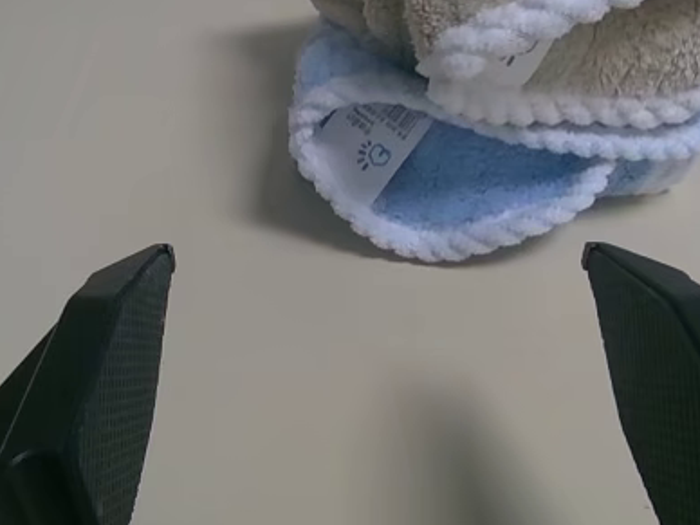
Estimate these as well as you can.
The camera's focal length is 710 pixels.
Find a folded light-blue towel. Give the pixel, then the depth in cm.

(475, 181), 20.4 cm

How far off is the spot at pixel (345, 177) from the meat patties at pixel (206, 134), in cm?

I don't see any meat patties in this image.

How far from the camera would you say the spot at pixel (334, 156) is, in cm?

19.4 cm

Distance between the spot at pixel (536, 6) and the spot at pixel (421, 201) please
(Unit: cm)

6.9 cm

